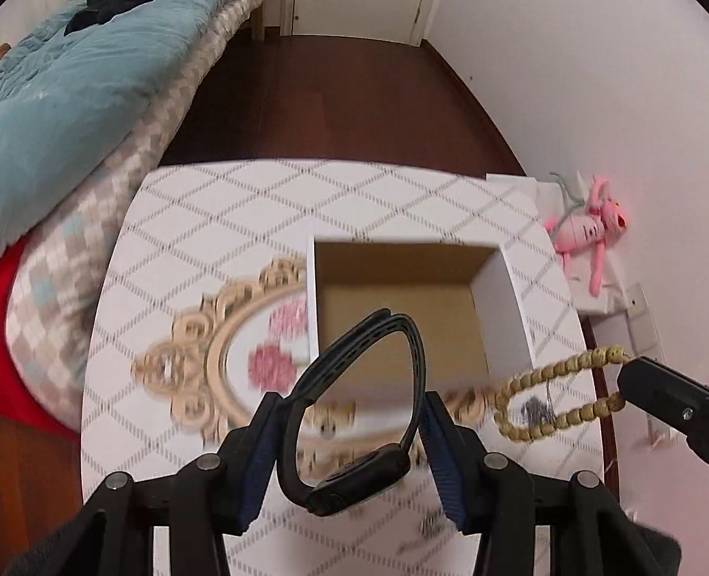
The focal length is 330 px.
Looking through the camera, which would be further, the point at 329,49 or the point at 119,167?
the point at 329,49

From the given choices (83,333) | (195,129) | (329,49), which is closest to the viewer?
(83,333)

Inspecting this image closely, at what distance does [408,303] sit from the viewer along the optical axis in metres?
0.31

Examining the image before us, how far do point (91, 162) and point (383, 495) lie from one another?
1.659 feet

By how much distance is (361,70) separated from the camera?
142.6 centimetres

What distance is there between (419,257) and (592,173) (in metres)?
0.84

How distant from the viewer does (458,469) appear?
74 millimetres

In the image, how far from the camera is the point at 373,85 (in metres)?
1.35

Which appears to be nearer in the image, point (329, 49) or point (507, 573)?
point (507, 573)

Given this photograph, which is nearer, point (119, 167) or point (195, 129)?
point (119, 167)

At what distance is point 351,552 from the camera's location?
0.20m

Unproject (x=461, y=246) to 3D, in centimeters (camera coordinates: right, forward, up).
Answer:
(9.4, 27.6, 3.8)

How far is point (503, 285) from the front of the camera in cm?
27.4

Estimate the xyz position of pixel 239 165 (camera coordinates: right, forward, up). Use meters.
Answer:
(-0.143, 0.373, 0.157)

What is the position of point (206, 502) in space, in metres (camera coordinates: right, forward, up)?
(-0.034, 0.057, -0.048)

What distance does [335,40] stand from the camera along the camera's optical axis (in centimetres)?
162.9

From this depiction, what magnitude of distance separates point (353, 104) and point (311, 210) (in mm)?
1131

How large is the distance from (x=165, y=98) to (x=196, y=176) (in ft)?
0.88

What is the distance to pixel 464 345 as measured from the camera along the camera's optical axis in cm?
30.1

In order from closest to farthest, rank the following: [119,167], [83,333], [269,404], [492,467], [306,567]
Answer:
1. [492,467]
2. [269,404]
3. [306,567]
4. [83,333]
5. [119,167]

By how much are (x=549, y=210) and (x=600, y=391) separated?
548 millimetres

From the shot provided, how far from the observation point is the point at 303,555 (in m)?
0.20

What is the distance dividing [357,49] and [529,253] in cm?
186.8
